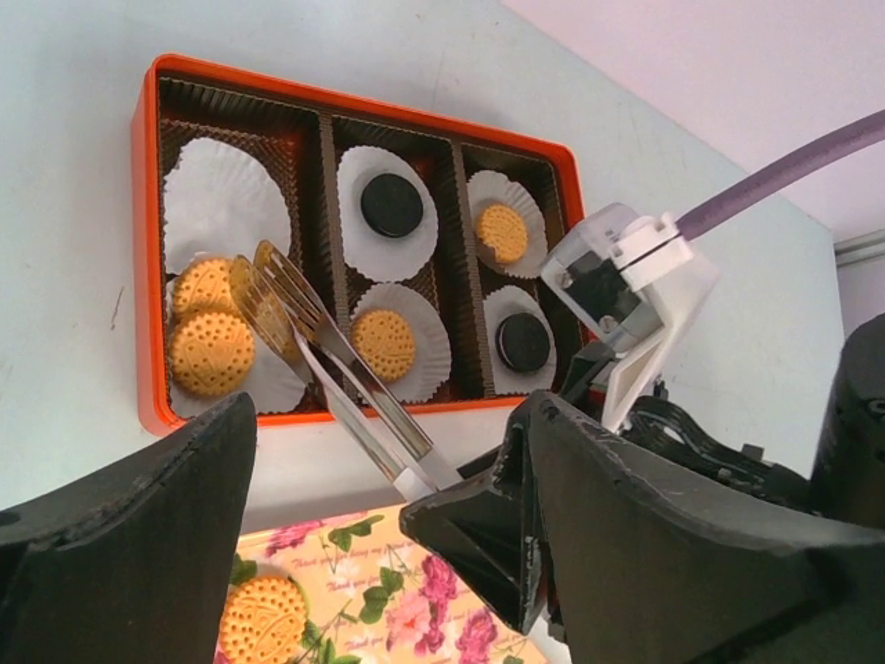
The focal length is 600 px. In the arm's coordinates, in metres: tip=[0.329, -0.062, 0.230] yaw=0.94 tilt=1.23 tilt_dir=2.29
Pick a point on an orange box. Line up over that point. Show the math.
Orange box: pixel (143, 249)
Spot straight below the gripper: (190, 462)
Offset right in the picture: about -0.041 m
Offset up in the picture: about 0.112 m
Picture right, in the arm's axes = (cos(yaw), sin(yaw)) = (cos(0.94), sin(0.94)) = (0.590, 0.808)
Picture up, in the arm's axes = (-sin(yaw), cos(yaw)) = (-0.808, 0.590)
Move = offset right * picture right + offset up * picture up = -0.041 * (0.590, 0.808) + 0.112 * (-0.808, 0.590) = (-0.115, 0.033) m
Target = tip + move = (0.329, -0.062) + (-0.115, 0.033) = (0.214, -0.029) m
Length of the move = sqrt((-0.115)^2 + 0.033^2) = 0.120 m
Lined up before the move (within 0.02 m)? 0.120 >= 0.02, so no
